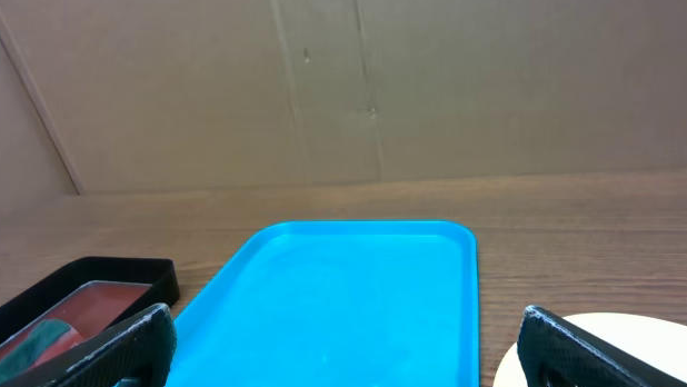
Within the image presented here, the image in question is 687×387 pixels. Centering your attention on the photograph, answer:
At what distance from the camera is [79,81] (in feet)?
2.571

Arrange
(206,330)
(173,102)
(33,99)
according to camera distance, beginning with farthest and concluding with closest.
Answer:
(33,99)
(173,102)
(206,330)

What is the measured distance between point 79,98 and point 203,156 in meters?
0.331

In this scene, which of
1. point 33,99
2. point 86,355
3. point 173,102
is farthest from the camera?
point 33,99

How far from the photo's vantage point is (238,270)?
0.461m

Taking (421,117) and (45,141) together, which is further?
(45,141)

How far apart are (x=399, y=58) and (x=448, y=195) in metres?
0.225

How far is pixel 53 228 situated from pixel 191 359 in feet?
2.036

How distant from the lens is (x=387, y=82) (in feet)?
1.901

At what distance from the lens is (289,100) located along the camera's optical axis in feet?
2.120

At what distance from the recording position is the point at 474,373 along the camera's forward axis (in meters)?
0.261

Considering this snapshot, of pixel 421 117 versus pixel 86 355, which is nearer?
pixel 86 355

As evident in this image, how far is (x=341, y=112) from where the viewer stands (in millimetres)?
625

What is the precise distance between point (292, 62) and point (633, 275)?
0.545 m

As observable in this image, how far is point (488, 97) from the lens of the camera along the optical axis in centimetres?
54.1

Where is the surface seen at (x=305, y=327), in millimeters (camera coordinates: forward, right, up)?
(354, -38, -132)

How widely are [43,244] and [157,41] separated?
443 millimetres

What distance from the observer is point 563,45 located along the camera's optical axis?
0.484m

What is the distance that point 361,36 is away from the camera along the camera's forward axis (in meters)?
0.562

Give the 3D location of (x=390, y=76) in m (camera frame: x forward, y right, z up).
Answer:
(0.574, 0.075, 0.187)

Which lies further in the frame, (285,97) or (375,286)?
(285,97)

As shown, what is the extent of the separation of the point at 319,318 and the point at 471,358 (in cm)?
15.1

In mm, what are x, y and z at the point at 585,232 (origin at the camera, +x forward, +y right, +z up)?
(404, 273, -45)
